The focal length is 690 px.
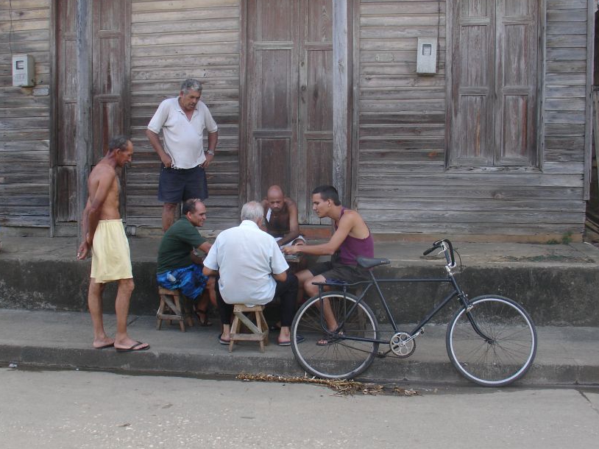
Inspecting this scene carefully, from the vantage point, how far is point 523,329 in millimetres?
5306

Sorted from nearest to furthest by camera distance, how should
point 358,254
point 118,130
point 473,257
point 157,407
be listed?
point 157,407 < point 358,254 < point 473,257 < point 118,130

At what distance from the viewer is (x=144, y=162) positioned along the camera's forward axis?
856cm

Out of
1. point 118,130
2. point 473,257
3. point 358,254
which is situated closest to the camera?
point 358,254

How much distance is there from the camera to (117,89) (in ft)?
28.5

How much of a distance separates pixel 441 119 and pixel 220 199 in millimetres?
2781

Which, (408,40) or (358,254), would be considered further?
(408,40)

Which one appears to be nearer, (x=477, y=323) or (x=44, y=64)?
(x=477, y=323)

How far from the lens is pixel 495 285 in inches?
263

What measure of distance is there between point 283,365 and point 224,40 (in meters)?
4.36

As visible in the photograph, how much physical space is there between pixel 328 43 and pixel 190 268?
11.3 ft

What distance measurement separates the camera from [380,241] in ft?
26.9

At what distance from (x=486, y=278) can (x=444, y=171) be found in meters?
1.84

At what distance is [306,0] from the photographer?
828 cm

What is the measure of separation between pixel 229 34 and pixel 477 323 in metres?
4.80

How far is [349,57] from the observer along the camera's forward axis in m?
8.23

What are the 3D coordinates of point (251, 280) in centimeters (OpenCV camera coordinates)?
(-40, 46, 570)

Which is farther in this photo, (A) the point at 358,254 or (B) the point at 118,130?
(B) the point at 118,130

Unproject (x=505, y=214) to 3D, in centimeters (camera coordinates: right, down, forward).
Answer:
(236, -11, 806)

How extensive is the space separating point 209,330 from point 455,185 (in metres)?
3.40

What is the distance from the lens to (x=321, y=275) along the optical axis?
6.03 m

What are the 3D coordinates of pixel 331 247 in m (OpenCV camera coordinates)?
(0.27, 0.20, 5.83)

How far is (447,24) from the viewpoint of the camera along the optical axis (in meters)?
8.03
